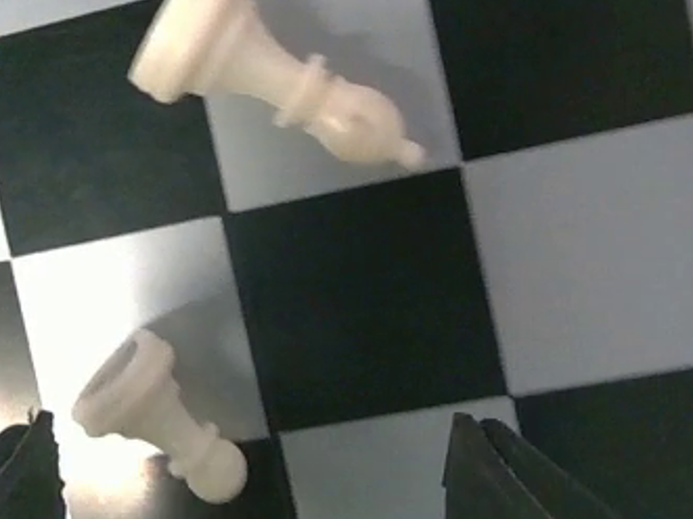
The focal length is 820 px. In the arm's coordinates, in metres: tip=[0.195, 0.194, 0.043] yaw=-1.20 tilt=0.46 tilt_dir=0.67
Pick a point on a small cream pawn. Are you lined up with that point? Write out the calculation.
Small cream pawn: pixel (160, 440)
Spot straight below the gripper: (271, 419)
Offset right in the image ≈ -0.014 m
Offset up in the image ≈ -0.001 m
Image right, in the arm's axes = (cos(yaw), sin(yaw)) = (cos(-1.20), sin(-1.20)) = (0.362, -0.932)
Image up, in the arm's axes = (-sin(yaw), cos(yaw)) = (0.932, 0.362)
Move = offset right * image right + offset up * image up = -0.014 * (0.362, -0.932) + (-0.001) * (0.932, 0.362) = (-0.006, 0.013) m
Goal = tip + move = (0.195, 0.194) + (-0.006, 0.013) = (0.189, 0.207) m
Distance to move = sqrt((-0.006)^2 + 0.013^2) = 0.014 m
Lined up (within 0.02 m)? 0.014 < 0.02, so yes
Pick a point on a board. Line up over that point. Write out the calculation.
Board: pixel (574, 243)
Spot straight below the gripper: (271, 419)
Offset right in the image ≈ 0.039 m
Offset up in the image ≈ 0.026 m
Image right, in the arm's axes = (cos(yaw), sin(yaw)) = (cos(-1.20), sin(-1.20)) = (0.362, -0.932)
Image up, in the arm's axes = (-sin(yaw), cos(yaw)) = (0.932, 0.362)
Move = offset right * image right + offset up * image up = 0.039 * (0.362, -0.932) + 0.026 * (0.932, 0.362) = (0.038, -0.027) m
Goal = tip + move = (0.195, 0.194) + (0.038, -0.027) = (0.233, 0.167) m
Distance to move = sqrt(0.038^2 + (-0.027)^2) = 0.047 m
Already lined up (within 0.02 m)? 0.047 >= 0.02, so no
